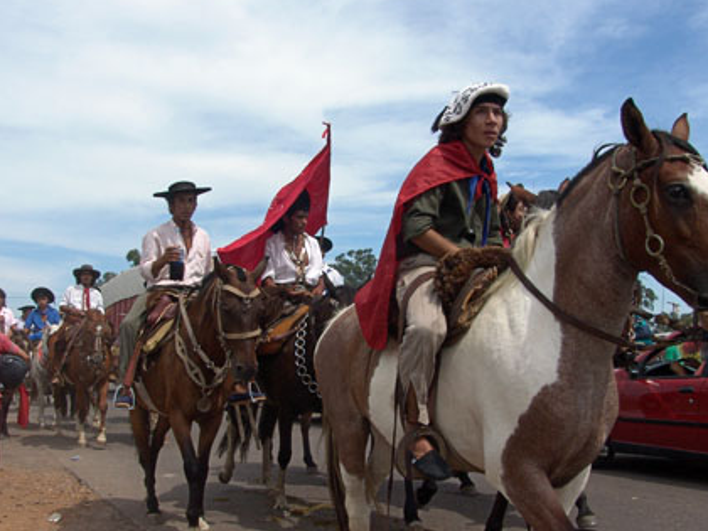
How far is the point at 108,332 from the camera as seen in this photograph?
41.8 feet

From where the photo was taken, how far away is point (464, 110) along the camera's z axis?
3.94 m

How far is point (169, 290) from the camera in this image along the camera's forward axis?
697 cm

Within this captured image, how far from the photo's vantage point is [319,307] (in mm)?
6918

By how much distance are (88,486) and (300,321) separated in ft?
11.9

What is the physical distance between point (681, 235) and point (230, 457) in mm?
6521

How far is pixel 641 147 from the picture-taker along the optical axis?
9.51 ft

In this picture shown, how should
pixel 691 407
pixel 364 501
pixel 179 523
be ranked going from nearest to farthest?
pixel 364 501 → pixel 179 523 → pixel 691 407

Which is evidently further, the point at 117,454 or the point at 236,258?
the point at 117,454

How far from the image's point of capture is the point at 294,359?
684 centimetres

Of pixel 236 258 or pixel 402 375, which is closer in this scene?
pixel 402 375

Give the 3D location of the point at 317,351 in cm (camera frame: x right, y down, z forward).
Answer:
(-25, 60, 487)

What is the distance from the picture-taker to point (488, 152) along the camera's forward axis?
4.22m

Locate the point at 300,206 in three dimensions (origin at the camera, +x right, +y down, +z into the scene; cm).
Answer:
(-58, -64, 773)

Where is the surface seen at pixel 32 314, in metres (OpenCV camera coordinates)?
(-7.41, 1.14, 16.09)

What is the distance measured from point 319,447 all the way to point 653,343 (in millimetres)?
6828

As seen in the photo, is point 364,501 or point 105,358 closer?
point 364,501

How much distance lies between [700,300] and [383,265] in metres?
1.80

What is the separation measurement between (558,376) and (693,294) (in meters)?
0.62

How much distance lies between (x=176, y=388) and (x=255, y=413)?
7.62ft

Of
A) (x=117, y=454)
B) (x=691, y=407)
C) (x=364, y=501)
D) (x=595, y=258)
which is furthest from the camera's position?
(x=117, y=454)

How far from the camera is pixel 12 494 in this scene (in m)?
7.77

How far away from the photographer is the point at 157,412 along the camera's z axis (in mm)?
6598
